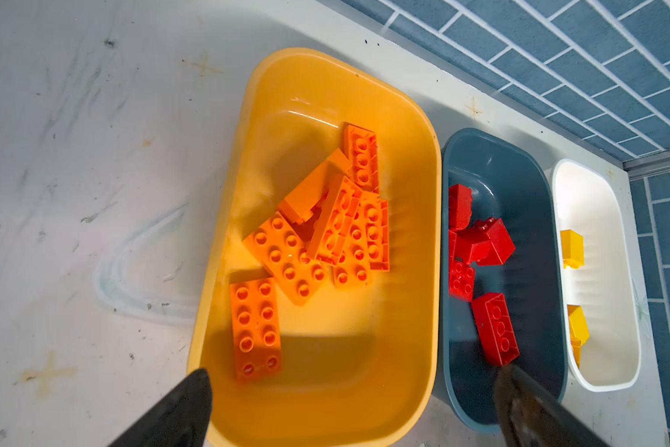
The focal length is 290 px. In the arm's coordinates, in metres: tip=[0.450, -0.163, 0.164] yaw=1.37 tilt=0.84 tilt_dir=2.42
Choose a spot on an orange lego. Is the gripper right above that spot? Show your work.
Orange lego: pixel (255, 319)
Going straight down, the gripper lands at: (257, 325)
Gap right in the picture ≈ -0.002 m
Gap up in the picture ≈ 0.004 m
Picture right, in the arm's axes = (cos(yaw), sin(yaw)) = (cos(1.37), sin(1.37)) = (0.199, 0.980)
Picture up, in the arm's axes = (-sin(yaw), cos(yaw)) = (-0.980, 0.199)
Move = gap right * picture right + gap up * picture up = -0.002 * (0.199, 0.980) + 0.004 * (-0.980, 0.199) = (-0.004, -0.001) m
Goal = tip + move = (0.450, -0.163) + (-0.004, -0.001) = (0.446, -0.164) m
Distance to move = sqrt((-0.004)^2 + (-0.001)^2) = 0.004 m
Lined up (within 0.02 m)? 0.004 < 0.02, so yes
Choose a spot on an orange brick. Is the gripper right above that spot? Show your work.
Orange brick: pixel (359, 138)
Going straight down, the gripper lands at: (257, 325)
Gap right in the picture ≈ 0.081 m
Gap up in the picture ≈ 0.151 m
Picture right, in the arm's axes = (cos(yaw), sin(yaw)) = (cos(1.37), sin(1.37)) = (0.199, 0.980)
Picture up, in the arm's axes = (-sin(yaw), cos(yaw)) = (-0.980, 0.199)
Move = gap right * picture right + gap up * picture up = 0.081 * (0.199, 0.980) + 0.151 * (-0.980, 0.199) = (-0.132, 0.109) m
Goal = tip + move = (0.450, -0.163) + (-0.132, 0.109) = (0.318, -0.054) m
Distance to move = sqrt((-0.132)^2 + 0.109^2) = 0.171 m
Lined up (within 0.02 m)? 0.171 >= 0.02, so no
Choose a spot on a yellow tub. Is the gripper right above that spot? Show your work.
Yellow tub: pixel (350, 389)
Going straight down, the gripper lands at: (257, 325)
Gap right in the picture ≈ 0.077 m
Gap up in the picture ≈ -0.052 m
Picture right, in the arm's axes = (cos(yaw), sin(yaw)) = (cos(1.37), sin(1.37)) = (0.199, 0.980)
Picture up, in the arm's axes = (-sin(yaw), cos(yaw)) = (-0.980, 0.199)
Move = gap right * picture right + gap up * picture up = 0.077 * (0.199, 0.980) + (-0.052) * (-0.980, 0.199) = (0.066, 0.065) m
Goal = tip + move = (0.450, -0.163) + (0.066, 0.065) = (0.516, -0.098) m
Distance to move = sqrt(0.066^2 + 0.065^2) = 0.093 m
Lined up (within 0.02 m)? 0.093 >= 0.02, so no
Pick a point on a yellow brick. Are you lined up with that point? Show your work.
Yellow brick: pixel (572, 239)
Going straight down, the gripper lands at: (257, 325)
Gap right in the picture ≈ 0.398 m
Gap up in the picture ≈ 0.077 m
Picture right, in the arm's axes = (cos(yaw), sin(yaw)) = (cos(1.37), sin(1.37)) = (0.199, 0.980)
Picture up, in the arm's axes = (-sin(yaw), cos(yaw)) = (-0.980, 0.199)
Move = gap right * picture right + gap up * picture up = 0.398 * (0.199, 0.980) + 0.077 * (-0.980, 0.199) = (0.004, 0.405) m
Goal = tip + move = (0.450, -0.163) + (0.004, 0.405) = (0.454, 0.242) m
Distance to move = sqrt(0.004^2 + 0.405^2) = 0.405 m
Lined up (within 0.02 m)? 0.405 >= 0.02, so no
